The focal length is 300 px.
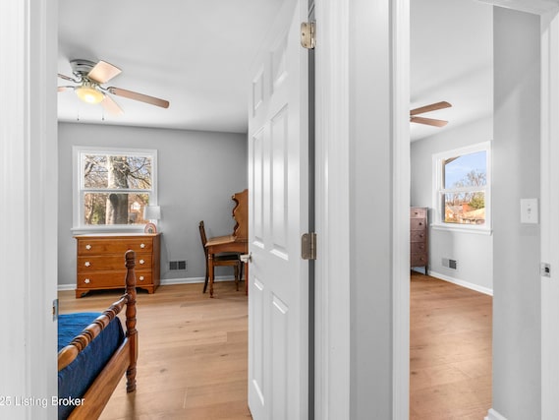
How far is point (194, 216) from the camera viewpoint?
5.08m

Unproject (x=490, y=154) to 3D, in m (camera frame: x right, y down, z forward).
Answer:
(2.99, -0.78, 4.12)

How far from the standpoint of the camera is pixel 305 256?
1.08 m

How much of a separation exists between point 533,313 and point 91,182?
5.39 meters

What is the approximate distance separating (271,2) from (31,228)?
1.96 m

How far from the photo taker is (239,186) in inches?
206

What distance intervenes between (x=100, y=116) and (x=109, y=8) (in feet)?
8.85

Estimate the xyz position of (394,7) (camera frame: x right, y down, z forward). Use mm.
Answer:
(388, -681, 993)

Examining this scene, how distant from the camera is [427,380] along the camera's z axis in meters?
2.11

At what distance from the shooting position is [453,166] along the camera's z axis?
4902 mm

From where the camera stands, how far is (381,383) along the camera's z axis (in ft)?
3.31

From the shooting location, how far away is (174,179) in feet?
16.4

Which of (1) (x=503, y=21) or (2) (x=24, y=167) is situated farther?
(1) (x=503, y=21)

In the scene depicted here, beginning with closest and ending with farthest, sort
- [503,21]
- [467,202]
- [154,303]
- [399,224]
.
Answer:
[399,224]
[503,21]
[154,303]
[467,202]

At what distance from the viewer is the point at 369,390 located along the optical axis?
1.00 m

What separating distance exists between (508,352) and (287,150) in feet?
5.10

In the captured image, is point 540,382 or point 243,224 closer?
point 540,382

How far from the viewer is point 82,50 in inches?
101

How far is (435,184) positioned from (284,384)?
493 centimetres

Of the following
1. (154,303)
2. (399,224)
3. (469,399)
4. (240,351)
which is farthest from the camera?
(154,303)

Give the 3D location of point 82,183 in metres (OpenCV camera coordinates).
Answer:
(-3.02, -0.41, 4.70)

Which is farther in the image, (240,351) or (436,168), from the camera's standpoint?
(436,168)

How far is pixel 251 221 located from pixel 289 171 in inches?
27.2
